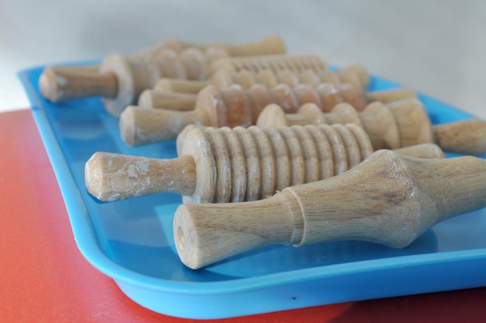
Any idea how wide the ridged rolling pin at (x=236, y=164) is, in cm? Digits only. 4.0
Which measures more along its longest side: the tapered wooden handle at (x=137, y=176) or the ridged rolling pin at (x=236, y=164)? ridged rolling pin
0.9 centimetres: is the tapered wooden handle at (x=137, y=176) wider than that? yep
Depth reading at the tapered wooden handle at (x=137, y=176), in cm? Digits only. 45.4
Distance of the ridged rolling pin at (x=236, y=164) from the lens, in cm? Digits only. 46.5
